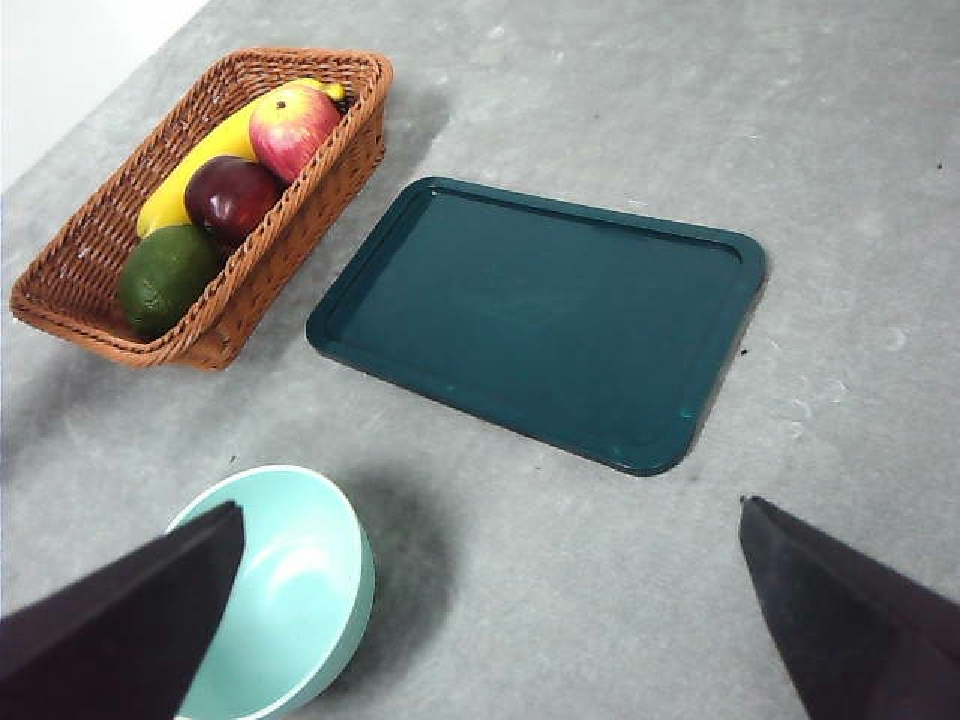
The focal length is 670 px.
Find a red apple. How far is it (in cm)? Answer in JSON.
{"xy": [296, 131], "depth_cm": 47.9}
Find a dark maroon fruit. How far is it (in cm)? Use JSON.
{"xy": [233, 197], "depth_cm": 47.0}
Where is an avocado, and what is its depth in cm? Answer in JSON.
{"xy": [170, 276], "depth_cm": 44.9}
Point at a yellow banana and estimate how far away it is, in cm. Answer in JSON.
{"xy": [203, 159], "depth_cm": 51.4}
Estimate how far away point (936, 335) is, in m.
0.343
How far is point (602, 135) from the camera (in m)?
0.491
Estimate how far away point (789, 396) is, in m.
0.346
